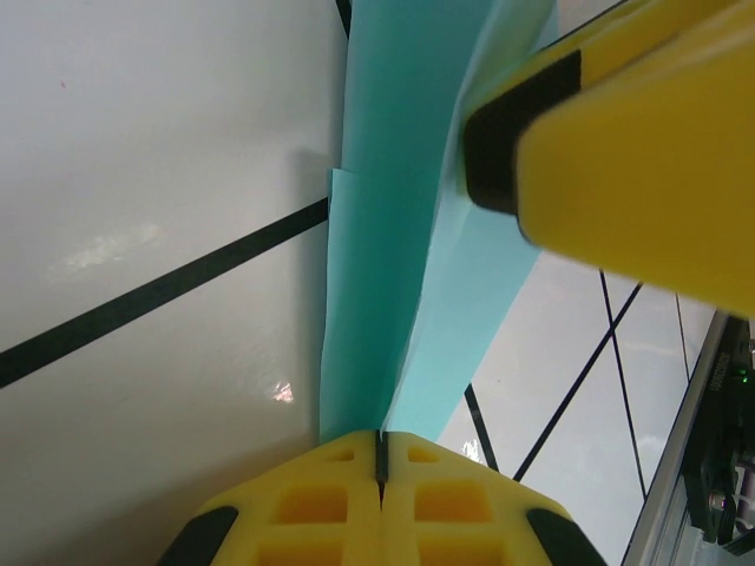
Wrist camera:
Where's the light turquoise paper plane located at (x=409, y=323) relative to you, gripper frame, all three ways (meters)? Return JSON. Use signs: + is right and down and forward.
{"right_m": 0.006, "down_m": -0.019, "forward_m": 0.020}
